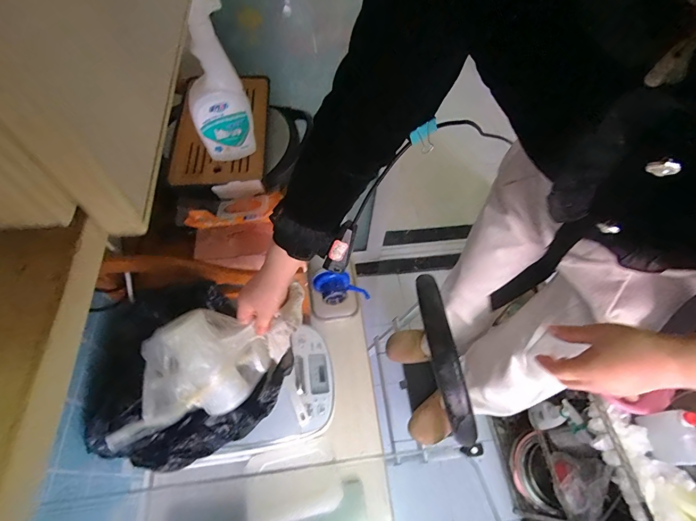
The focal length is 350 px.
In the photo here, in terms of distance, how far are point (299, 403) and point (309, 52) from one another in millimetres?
1017

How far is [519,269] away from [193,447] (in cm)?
66.6

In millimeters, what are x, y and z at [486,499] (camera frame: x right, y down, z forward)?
(627, 1081, 1591)

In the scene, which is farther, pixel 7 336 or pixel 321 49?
pixel 321 49

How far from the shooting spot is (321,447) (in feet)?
2.527

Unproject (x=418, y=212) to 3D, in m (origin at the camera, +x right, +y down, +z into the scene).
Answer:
(0.433, -0.293, 2.164)

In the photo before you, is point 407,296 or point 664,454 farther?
point 407,296

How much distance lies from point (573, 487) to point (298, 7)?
5.707ft

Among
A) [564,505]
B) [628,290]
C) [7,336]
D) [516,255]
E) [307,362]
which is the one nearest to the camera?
[7,336]

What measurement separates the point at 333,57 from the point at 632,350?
1.101 m

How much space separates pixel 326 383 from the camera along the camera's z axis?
0.792 metres

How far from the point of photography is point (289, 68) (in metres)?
1.121

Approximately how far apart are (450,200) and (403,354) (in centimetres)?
138.6

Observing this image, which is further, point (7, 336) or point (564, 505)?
point (564, 505)

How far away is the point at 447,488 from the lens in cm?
160.6

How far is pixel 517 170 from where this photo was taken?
53.1cm

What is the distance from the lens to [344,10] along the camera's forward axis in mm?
999

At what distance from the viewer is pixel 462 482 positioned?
1.623 meters

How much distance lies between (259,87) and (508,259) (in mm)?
655

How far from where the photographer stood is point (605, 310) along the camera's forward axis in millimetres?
478

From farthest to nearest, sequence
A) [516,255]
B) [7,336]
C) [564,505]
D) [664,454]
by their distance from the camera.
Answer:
1. [564,505]
2. [664,454]
3. [516,255]
4. [7,336]

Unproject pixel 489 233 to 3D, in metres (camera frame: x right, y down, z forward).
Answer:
(0.245, -0.047, 0.611)

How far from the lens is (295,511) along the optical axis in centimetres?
75.7
